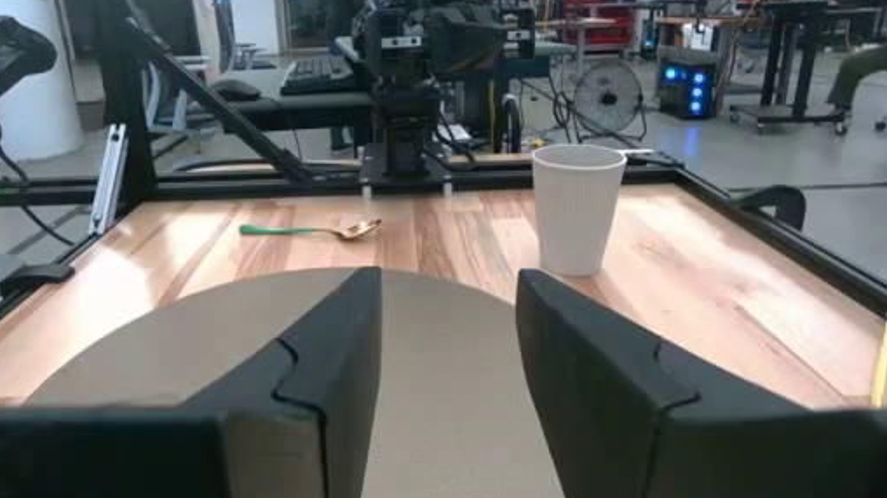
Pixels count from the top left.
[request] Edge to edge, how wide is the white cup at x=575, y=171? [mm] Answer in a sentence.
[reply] The white cup at x=575, y=171 is approximately 65 mm in width.
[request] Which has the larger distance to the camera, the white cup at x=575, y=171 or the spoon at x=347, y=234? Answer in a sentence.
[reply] Looking at the white cup at x=575, y=171 and the spoon at x=347, y=234, the one further back is the spoon.
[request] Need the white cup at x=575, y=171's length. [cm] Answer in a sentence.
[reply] The overall length of the white cup at x=575, y=171 works out to 12.2 cm.
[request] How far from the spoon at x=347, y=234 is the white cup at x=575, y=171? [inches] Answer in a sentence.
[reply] Taking depth into account, the white cup at x=575, y=171 and the spoon at x=347, y=234 are 10.5 in apart.
